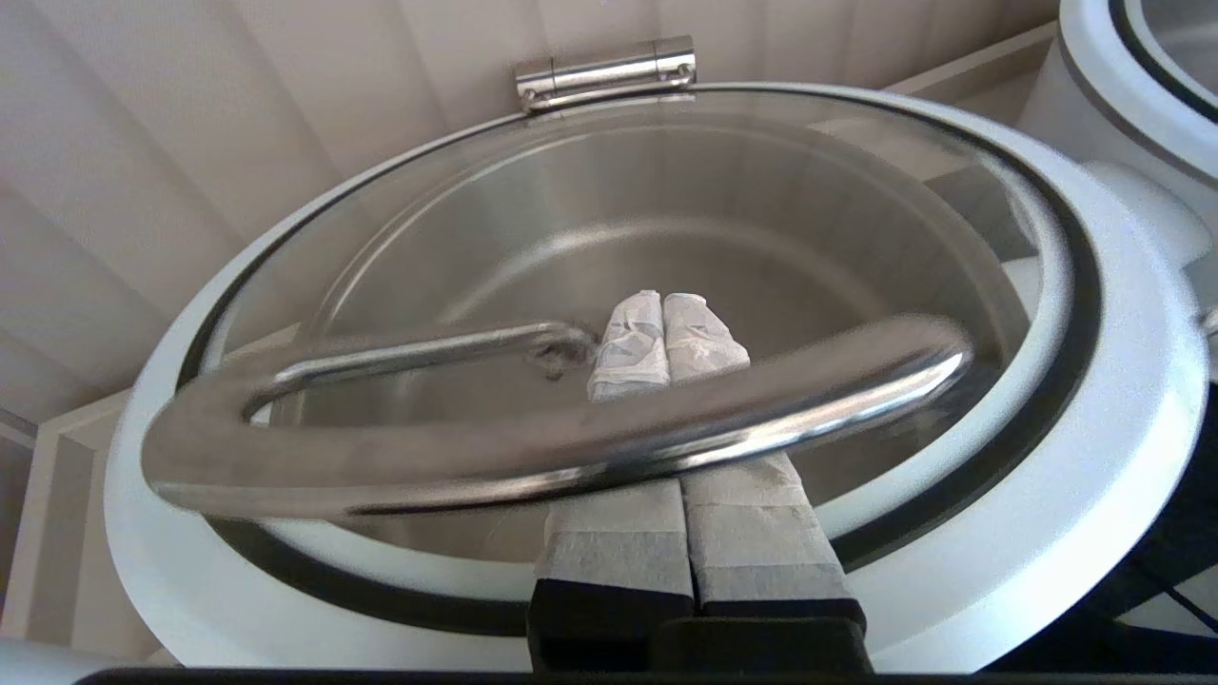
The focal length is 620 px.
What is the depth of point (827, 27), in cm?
45.9
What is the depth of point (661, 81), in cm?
38.2
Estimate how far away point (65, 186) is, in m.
0.343
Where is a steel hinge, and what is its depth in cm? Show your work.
Location: (644, 68)
Endpoints: (516, 89), (695, 60)
Apparent size = √((695 - 516)² + (89 - 60)²) = 181 px
Real size ≈ 11.1 cm
Distance from the camera = focal length × real size / apparent size = 620 × 11.1 / 181 = 38.0 cm
